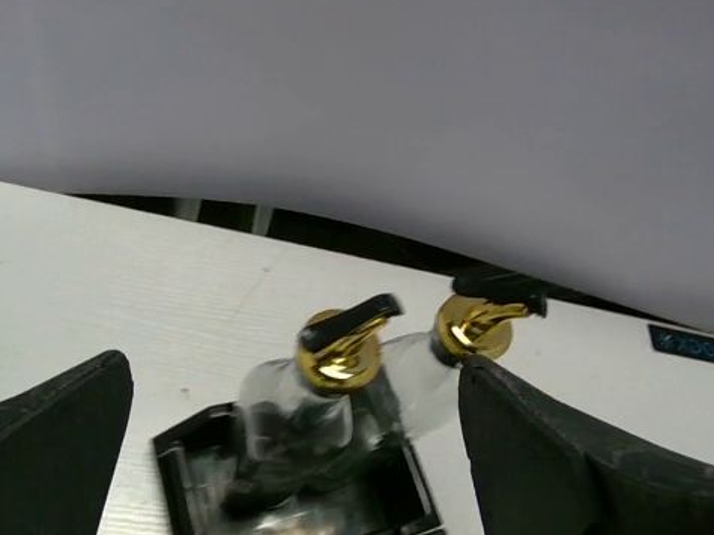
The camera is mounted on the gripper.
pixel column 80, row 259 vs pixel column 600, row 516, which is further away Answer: pixel column 80, row 259
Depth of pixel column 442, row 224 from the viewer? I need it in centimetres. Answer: about 61.2 cm
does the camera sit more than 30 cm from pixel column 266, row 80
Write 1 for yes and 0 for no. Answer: 1
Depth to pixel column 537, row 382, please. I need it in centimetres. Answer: about 58.6 cm
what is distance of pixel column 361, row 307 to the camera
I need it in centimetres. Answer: about 21.6 cm
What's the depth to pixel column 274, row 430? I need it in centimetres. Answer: about 29.1 cm
